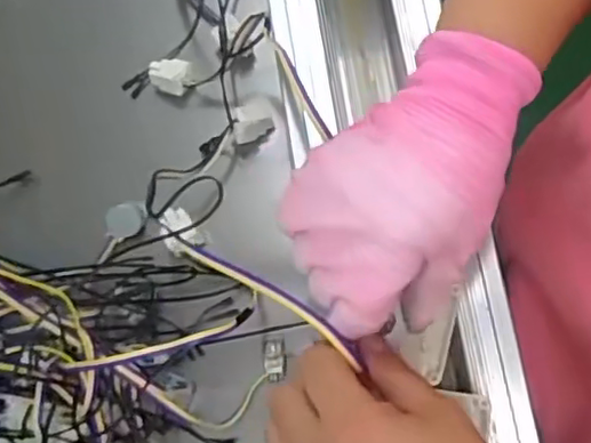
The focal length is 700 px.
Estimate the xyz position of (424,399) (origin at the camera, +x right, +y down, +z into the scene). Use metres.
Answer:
(0.055, 0.075, 0.291)

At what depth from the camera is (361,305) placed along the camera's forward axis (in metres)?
0.283

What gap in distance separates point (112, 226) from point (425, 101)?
0.306m

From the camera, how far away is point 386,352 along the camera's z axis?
1.032 feet

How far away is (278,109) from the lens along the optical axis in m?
0.615

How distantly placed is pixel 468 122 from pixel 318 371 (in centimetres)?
12.1

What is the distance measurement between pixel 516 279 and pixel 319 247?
137mm

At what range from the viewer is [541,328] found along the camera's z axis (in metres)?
0.339

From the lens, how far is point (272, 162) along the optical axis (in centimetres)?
66.1

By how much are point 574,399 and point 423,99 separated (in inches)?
5.96

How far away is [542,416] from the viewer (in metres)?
0.355

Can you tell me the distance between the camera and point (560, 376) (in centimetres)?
31.8

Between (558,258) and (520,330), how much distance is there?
0.276ft

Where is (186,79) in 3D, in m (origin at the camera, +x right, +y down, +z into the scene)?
(-0.078, -0.108, 0.548)

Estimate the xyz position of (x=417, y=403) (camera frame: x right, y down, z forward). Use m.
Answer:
(0.052, 0.076, 0.288)

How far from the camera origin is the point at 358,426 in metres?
0.275

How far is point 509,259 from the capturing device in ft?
1.233
